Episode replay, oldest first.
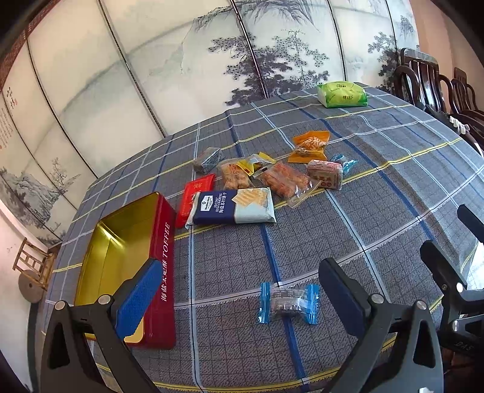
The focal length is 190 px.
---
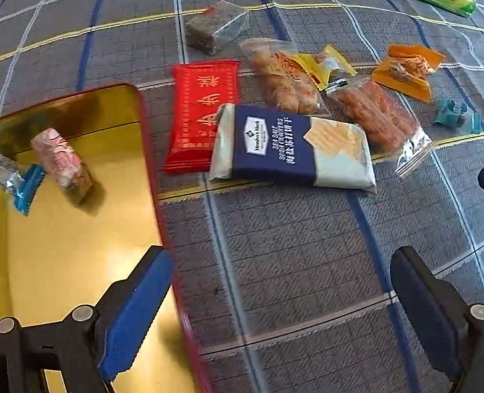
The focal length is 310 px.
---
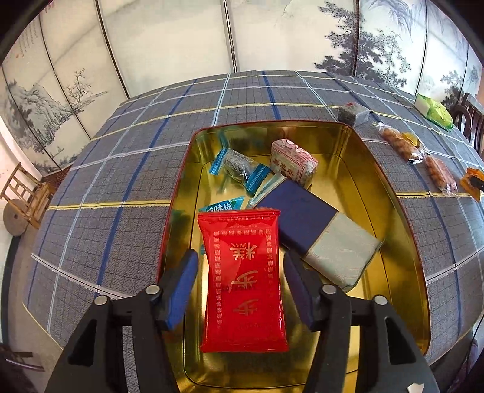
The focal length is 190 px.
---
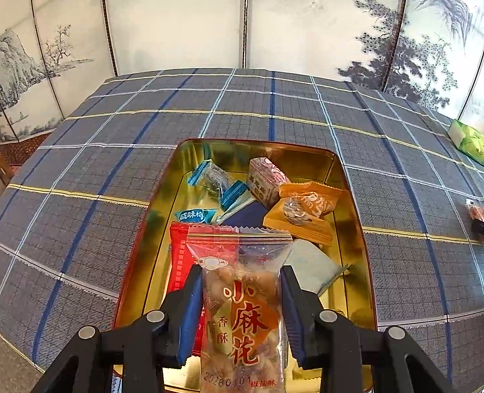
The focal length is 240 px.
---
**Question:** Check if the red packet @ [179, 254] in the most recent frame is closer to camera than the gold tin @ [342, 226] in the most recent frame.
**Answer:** Yes.

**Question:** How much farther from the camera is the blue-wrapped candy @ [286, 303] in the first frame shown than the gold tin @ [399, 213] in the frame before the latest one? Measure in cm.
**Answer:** 4.0 centimeters.

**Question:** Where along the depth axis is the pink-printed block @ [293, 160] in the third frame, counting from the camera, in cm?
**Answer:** ~16.9 centimeters.

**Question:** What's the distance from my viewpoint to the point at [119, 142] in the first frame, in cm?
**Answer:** ~73.4 centimeters.

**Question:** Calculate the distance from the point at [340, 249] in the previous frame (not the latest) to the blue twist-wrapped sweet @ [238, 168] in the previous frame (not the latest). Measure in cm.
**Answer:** ~12.0 centimeters.

